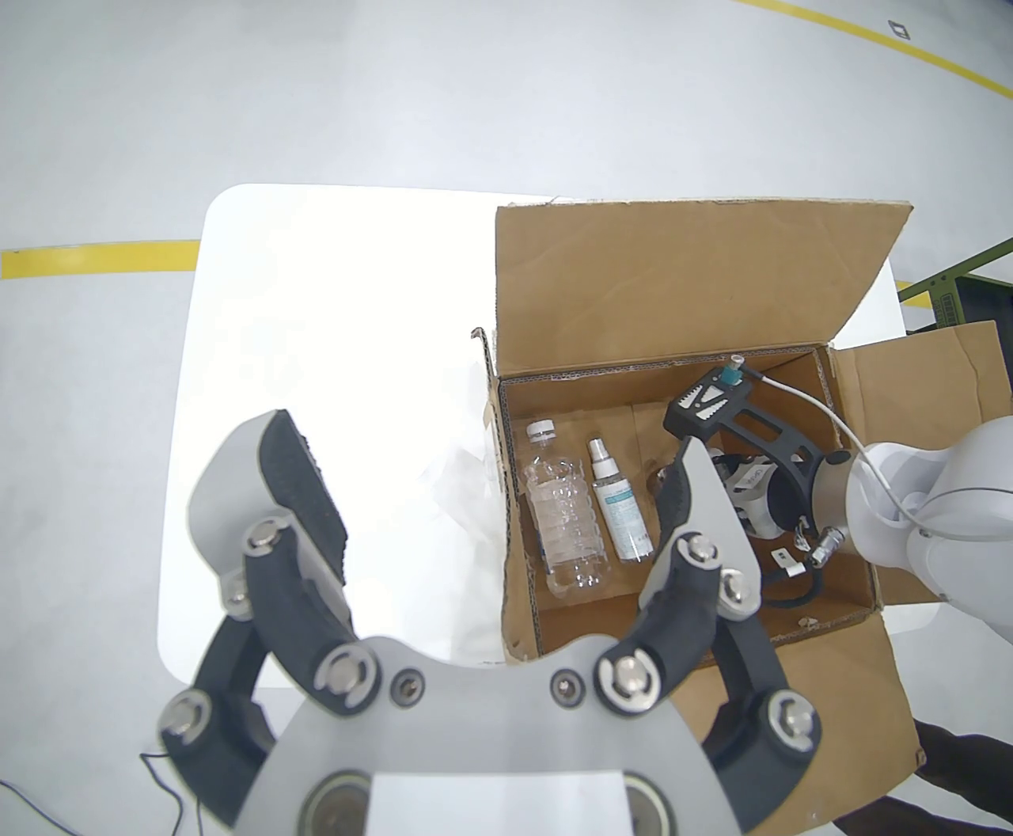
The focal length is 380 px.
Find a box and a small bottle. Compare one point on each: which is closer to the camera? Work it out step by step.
Box: at (617, 303), depth ≈ 26.2 cm
Small bottle: at (613, 492), depth ≈ 41.5 cm
Comparison: 26.2 < 41.5
Closer to the camera: box
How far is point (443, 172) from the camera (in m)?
1.196
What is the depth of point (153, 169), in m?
1.099
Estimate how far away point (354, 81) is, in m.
1.221
